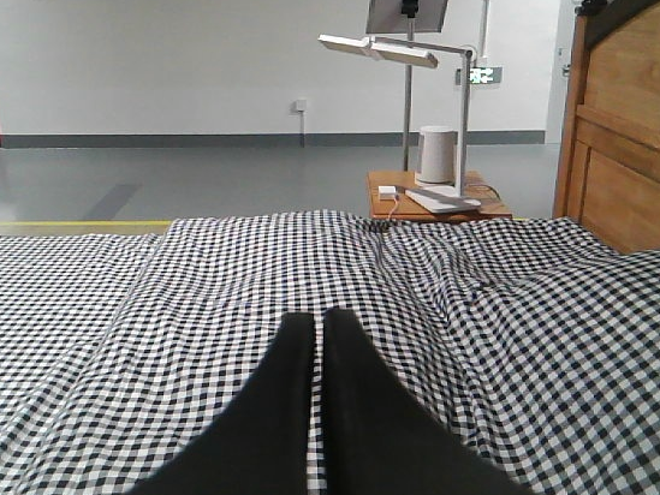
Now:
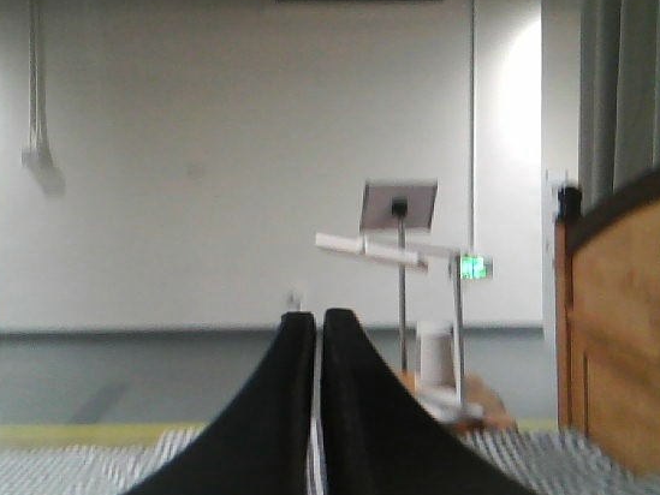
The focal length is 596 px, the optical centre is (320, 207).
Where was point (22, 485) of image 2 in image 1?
[45, 264]
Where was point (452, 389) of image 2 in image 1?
[452, 186]
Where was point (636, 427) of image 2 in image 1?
[630, 214]
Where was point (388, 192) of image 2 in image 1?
out of view
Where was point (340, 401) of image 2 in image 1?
on the gripper
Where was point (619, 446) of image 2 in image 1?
[610, 233]
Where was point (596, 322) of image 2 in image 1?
[606, 116]
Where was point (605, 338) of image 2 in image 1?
[612, 131]
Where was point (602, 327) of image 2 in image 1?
[611, 121]
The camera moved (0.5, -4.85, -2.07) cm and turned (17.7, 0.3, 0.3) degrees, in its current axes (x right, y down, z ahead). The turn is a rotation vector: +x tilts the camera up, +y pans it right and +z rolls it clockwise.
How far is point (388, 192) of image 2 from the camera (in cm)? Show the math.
Same point in image 1: out of view, so can't triangulate
Estimated depth ≈ 217.9 cm
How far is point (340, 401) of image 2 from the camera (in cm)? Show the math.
Same point in image 1: it moves with the camera, so can't triangulate
Estimated depth ≈ 8.6 cm
